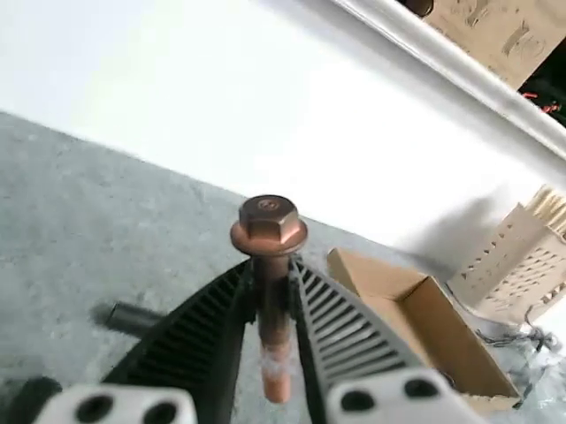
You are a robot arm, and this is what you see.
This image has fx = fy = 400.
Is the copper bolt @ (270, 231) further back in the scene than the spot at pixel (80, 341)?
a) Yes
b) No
b
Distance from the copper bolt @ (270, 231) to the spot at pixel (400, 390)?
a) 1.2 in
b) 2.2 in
b
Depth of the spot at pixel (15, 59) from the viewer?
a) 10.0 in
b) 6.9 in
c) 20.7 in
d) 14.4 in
d
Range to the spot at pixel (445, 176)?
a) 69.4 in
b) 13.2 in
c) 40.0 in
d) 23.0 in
d
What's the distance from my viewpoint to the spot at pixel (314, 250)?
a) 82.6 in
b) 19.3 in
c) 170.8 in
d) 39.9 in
b
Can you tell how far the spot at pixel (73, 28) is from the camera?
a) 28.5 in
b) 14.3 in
b
